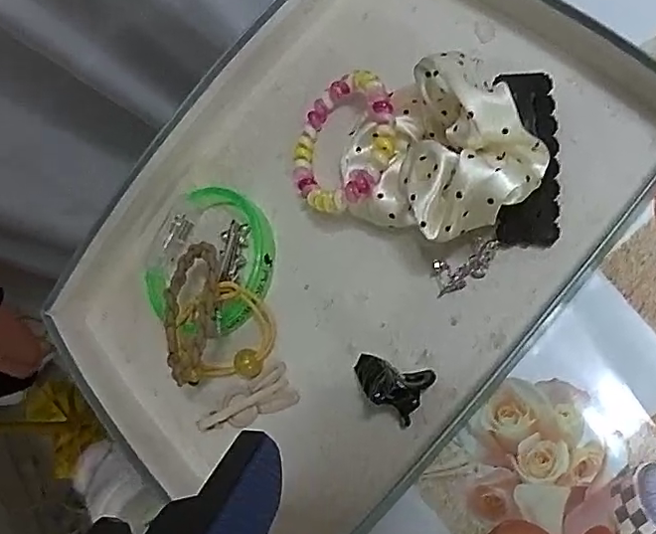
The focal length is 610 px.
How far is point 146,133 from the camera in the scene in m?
0.724

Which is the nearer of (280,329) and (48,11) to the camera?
(280,329)

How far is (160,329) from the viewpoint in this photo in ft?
1.083

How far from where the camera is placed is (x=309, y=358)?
0.288 m

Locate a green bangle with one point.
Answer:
(249, 221)

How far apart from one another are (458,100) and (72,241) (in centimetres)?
61.8

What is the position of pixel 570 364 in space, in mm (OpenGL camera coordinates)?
(103, -42, -244)

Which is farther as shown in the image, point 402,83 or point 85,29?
point 85,29

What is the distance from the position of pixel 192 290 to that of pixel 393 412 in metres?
0.115

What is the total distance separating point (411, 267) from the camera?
10.88 inches

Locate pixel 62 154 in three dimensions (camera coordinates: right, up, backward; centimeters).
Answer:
(-31.8, 12.9, -66.4)

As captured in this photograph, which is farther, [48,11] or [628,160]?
[48,11]

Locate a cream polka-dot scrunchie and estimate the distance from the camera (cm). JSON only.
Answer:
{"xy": [457, 169], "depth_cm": 22.5}

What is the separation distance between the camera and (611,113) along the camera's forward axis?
10.01 inches

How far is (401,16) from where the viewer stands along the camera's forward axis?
311mm

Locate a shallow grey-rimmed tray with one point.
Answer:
(625, 209)

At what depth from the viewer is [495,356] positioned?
255 mm

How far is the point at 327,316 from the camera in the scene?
0.288 m

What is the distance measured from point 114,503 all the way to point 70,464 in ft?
1.038

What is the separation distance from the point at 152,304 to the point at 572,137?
0.228 m
